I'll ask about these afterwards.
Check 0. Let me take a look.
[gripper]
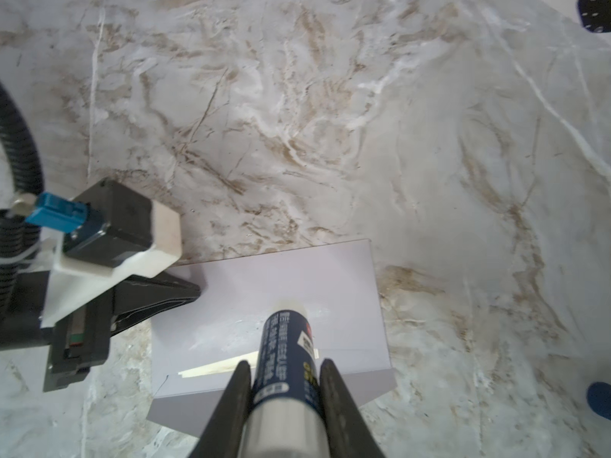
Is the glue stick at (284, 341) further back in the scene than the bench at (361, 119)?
no
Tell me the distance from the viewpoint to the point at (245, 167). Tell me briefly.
Roughly 26.6 centimetres from the viewpoint.
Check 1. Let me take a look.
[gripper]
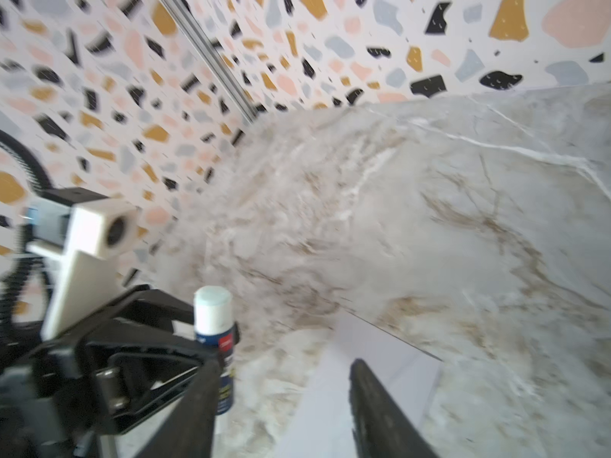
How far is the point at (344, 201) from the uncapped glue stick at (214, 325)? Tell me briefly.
roughly 29.9 centimetres
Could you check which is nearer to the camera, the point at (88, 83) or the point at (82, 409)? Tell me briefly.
The point at (82, 409), by the look of it.
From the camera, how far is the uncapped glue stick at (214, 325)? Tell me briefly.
The uncapped glue stick at (214, 325) sits about 15.8 centimetres away.
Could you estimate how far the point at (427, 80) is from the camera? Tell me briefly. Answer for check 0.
Roughly 28.5 centimetres.
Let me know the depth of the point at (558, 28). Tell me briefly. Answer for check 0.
Estimated at 29.8 centimetres.
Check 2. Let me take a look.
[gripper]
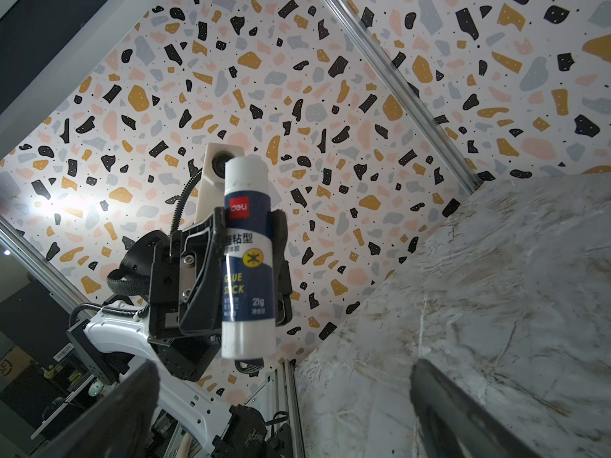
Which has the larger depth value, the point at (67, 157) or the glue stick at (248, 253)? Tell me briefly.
The point at (67, 157) is more distant.
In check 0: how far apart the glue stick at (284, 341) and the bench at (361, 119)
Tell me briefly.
About 24.0 centimetres apart.
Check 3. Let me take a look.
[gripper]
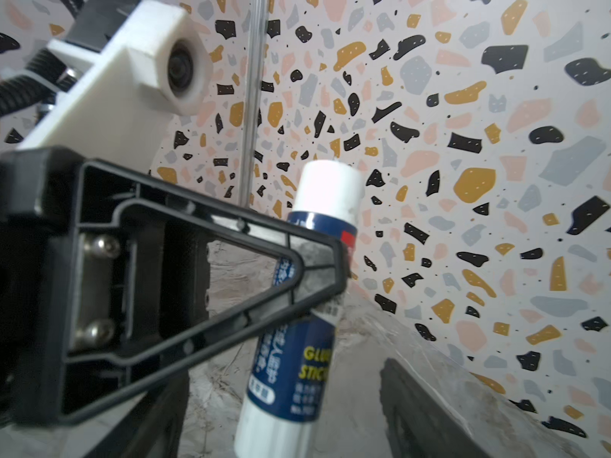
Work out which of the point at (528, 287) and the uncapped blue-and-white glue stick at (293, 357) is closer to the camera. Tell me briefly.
the uncapped blue-and-white glue stick at (293, 357)
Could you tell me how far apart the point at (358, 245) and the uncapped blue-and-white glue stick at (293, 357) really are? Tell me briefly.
The distance is about 61.5 centimetres.
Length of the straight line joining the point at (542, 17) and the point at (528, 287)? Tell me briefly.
About 39.5 centimetres.
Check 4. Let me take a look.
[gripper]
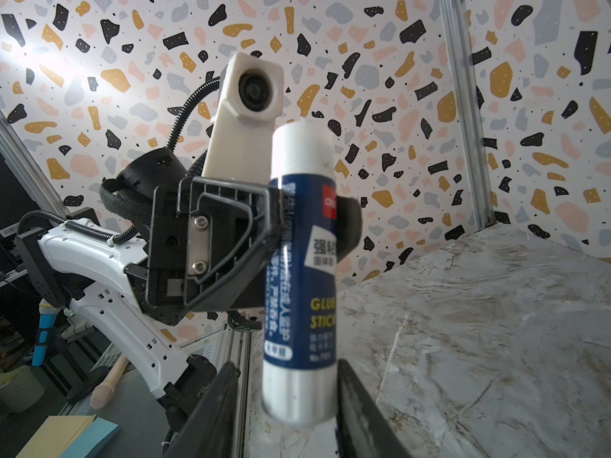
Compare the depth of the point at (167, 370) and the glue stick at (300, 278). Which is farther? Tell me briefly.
It would be the point at (167, 370).
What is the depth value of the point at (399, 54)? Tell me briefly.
About 63.1 centimetres from the camera.
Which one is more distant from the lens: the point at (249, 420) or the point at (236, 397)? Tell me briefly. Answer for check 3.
The point at (236, 397) is deeper.
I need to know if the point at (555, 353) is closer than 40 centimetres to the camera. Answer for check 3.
no
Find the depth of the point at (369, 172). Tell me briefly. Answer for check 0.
Maybe 26.8 centimetres.
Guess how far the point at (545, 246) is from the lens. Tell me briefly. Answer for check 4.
Roughly 59.2 centimetres from the viewpoint.
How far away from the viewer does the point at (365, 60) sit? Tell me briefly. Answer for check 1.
Depth: 48.5 centimetres.
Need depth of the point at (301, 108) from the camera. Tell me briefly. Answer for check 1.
Its depth is about 68.9 centimetres.
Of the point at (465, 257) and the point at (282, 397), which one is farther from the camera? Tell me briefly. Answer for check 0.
It would be the point at (465, 257).
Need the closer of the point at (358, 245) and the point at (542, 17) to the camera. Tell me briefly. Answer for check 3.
The point at (542, 17), by the look of it.
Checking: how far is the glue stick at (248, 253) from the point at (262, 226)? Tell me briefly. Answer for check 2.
~1.4 centimetres
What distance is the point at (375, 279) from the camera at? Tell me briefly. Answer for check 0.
25.1 centimetres from the camera.
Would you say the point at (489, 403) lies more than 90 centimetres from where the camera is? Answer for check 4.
no
